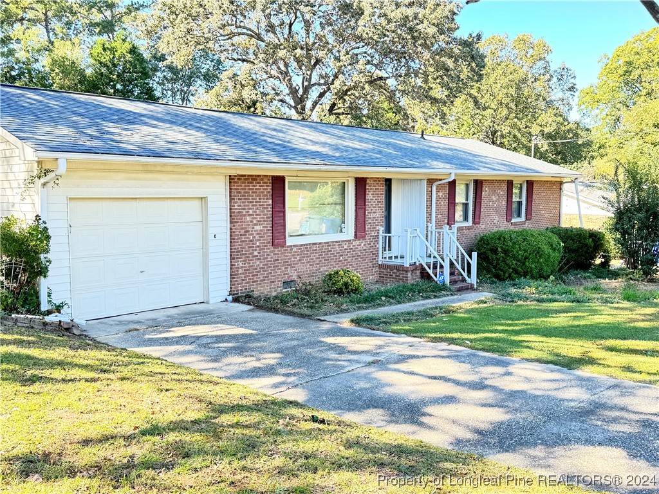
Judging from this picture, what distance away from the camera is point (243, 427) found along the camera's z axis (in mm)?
4688

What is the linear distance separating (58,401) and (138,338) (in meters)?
3.21

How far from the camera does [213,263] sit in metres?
10.8

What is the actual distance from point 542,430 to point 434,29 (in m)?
26.2

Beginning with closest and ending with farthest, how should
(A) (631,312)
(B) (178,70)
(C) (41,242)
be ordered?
(C) (41,242) → (A) (631,312) → (B) (178,70)

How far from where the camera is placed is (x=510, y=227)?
1842 cm

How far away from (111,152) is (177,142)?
6.19ft

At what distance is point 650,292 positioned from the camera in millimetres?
13477

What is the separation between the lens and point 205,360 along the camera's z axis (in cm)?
703

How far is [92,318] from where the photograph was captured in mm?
9188

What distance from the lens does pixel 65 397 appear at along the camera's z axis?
5.04 m

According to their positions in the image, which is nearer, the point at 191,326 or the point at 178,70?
the point at 191,326

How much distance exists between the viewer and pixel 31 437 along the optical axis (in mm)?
4199

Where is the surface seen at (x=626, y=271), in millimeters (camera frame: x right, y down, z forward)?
(8858, 720, 17562)

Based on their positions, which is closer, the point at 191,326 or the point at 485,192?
the point at 191,326

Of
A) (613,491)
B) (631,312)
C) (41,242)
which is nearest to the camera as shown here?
(613,491)

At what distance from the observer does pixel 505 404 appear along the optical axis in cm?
563

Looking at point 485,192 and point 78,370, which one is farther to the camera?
point 485,192

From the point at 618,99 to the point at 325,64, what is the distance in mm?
31838

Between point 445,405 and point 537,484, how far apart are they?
64.5 inches

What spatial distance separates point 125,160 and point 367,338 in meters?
4.44

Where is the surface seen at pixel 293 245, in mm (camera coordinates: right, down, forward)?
(-753, -33, 12188)

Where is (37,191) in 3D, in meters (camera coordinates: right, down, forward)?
(-4.19, -0.80, 8.43)
